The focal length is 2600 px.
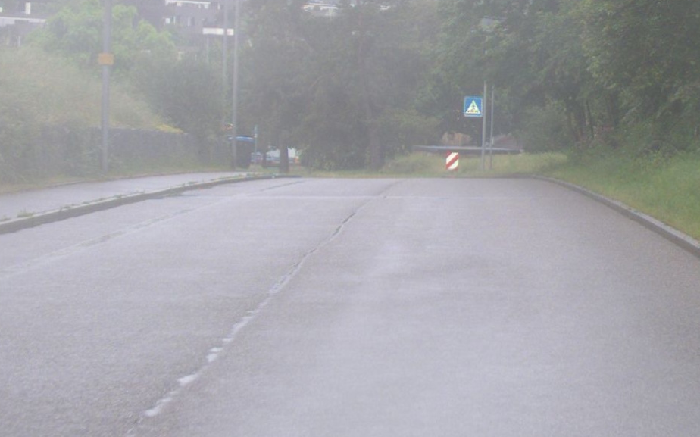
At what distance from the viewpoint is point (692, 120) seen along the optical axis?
5862cm

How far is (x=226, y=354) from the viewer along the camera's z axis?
15.2m

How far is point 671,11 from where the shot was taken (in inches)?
1898

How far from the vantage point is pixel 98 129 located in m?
48.9

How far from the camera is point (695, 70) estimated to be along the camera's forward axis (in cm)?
4857
